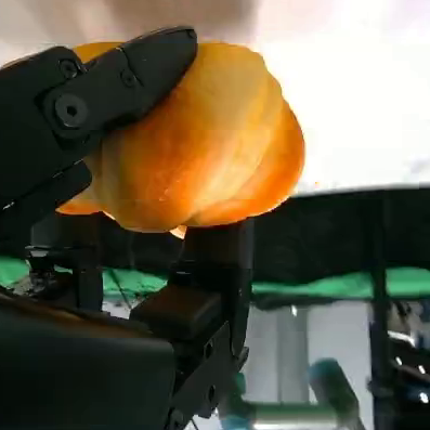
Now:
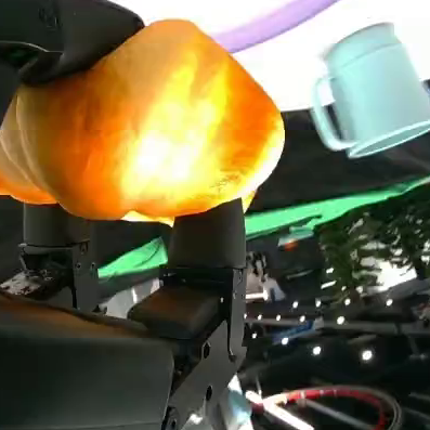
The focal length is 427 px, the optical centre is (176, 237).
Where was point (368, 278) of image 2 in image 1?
out of view
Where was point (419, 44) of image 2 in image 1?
out of view
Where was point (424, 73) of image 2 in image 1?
out of view
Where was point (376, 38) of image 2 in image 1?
out of view
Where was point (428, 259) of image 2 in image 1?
out of view
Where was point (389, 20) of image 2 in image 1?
out of view
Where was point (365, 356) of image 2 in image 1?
out of view
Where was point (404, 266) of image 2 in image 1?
out of view
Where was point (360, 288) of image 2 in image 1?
out of view
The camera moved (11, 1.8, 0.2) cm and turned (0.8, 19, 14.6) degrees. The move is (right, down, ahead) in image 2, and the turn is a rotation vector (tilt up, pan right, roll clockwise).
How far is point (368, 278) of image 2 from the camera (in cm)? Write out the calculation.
Same point in image 1: out of view, so can't triangulate
Depth ≈ 400.4 cm
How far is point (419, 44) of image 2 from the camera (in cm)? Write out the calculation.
Same point in image 1: out of view, so can't triangulate
Depth ≈ 43.4 cm
